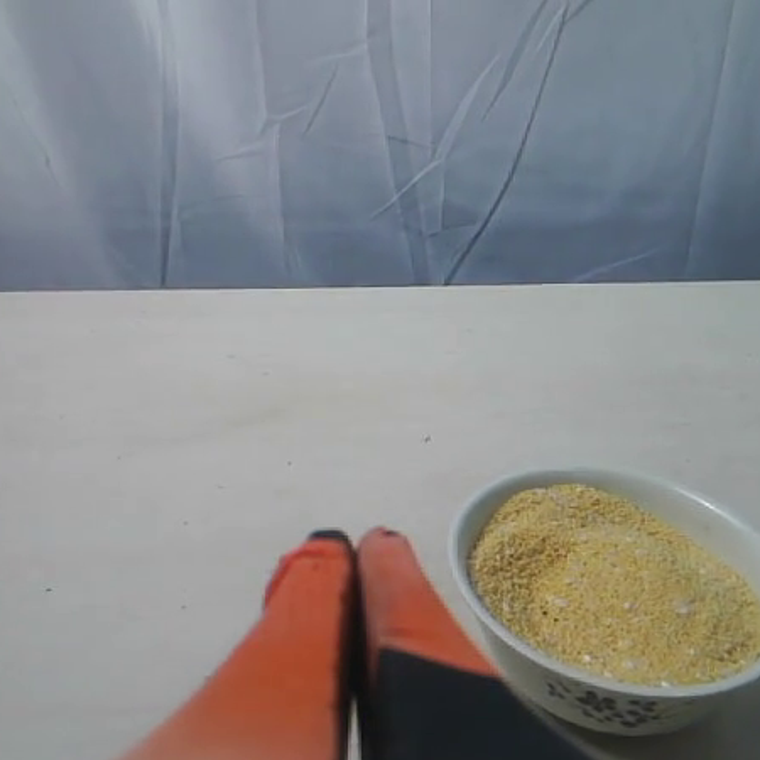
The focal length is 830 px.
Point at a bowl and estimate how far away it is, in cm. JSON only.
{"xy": [595, 701], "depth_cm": 27.9}
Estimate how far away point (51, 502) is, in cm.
44.4
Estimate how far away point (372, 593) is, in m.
0.096
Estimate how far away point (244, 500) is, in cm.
44.2
